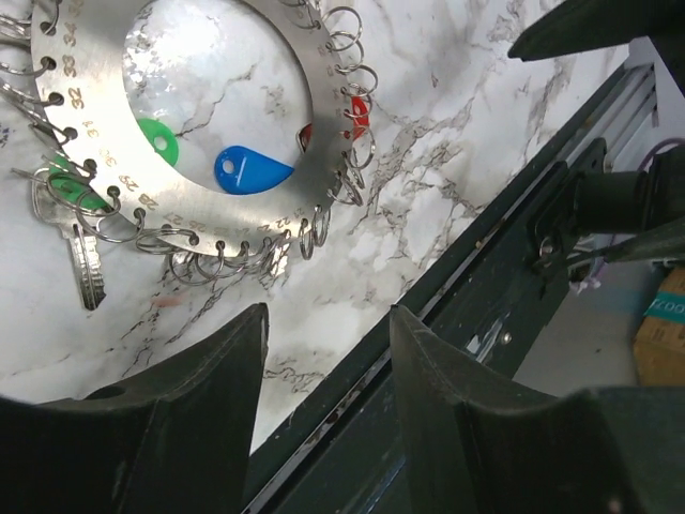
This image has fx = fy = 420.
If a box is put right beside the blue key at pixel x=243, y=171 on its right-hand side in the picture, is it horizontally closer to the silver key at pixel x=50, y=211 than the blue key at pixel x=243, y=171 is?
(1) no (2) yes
(1)
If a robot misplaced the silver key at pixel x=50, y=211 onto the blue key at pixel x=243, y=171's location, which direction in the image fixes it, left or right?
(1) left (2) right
(1)
